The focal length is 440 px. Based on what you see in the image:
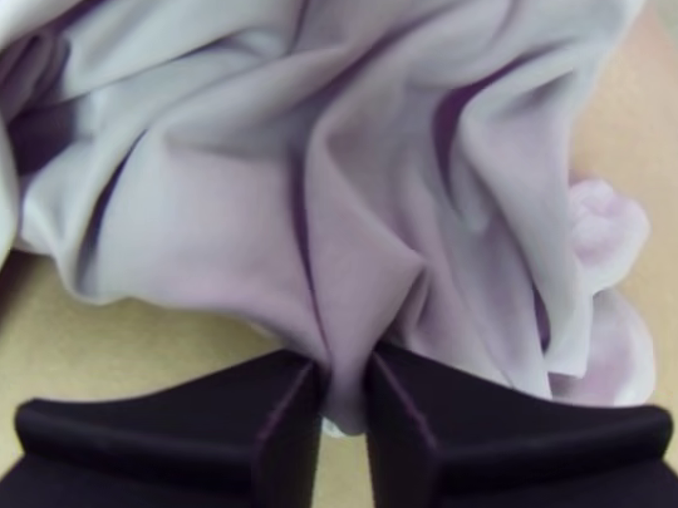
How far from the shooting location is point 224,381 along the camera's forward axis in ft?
0.217

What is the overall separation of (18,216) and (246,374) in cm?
8.4

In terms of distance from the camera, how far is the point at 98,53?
0.320 ft

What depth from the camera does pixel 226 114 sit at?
0.329 feet

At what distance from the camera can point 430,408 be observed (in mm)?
55

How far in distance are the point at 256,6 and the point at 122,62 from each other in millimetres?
40

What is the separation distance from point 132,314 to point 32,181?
0.161 ft

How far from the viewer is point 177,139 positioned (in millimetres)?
100

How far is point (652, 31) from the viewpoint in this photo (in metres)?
0.386

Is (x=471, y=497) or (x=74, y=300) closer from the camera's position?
(x=471, y=497)

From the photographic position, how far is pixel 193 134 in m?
0.100

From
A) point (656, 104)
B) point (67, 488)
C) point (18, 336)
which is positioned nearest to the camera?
point (67, 488)

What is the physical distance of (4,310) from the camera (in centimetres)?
9.9

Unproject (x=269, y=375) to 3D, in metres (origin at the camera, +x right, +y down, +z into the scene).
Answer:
(-0.012, 0.021, 0.072)

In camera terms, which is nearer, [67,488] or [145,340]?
[67,488]

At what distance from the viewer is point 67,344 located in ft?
0.341

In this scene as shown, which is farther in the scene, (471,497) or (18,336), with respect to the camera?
(18,336)

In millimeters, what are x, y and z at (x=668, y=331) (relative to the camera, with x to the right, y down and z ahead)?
(207, 52, 213)

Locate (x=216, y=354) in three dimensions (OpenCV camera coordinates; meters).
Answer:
(-0.035, 0.029, 0.120)

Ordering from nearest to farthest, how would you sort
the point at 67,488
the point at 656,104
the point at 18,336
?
the point at 67,488, the point at 18,336, the point at 656,104

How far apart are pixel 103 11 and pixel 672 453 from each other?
34.9 cm

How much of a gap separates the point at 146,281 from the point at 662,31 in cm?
66.3

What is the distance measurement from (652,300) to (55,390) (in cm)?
29.2
